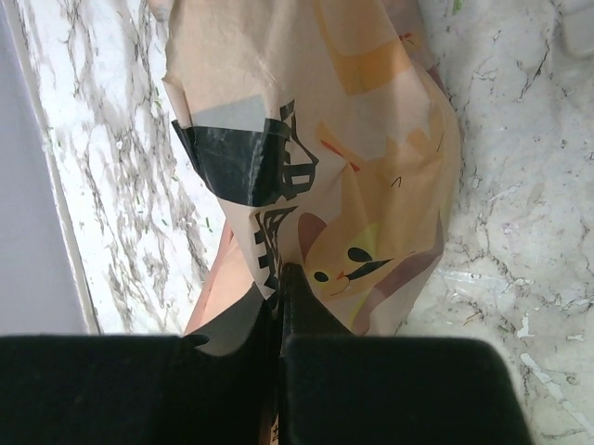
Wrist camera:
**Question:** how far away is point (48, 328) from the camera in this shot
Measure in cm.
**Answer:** Close to 52.8 cm.

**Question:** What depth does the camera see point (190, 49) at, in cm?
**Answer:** Around 9.8 cm.

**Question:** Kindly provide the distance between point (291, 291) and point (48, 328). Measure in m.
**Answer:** Straight line: 0.572 m.

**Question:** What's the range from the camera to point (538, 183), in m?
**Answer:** Around 0.197 m.

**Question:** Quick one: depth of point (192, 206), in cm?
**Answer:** Close to 35.0 cm.

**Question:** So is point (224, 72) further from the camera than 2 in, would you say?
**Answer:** Yes.

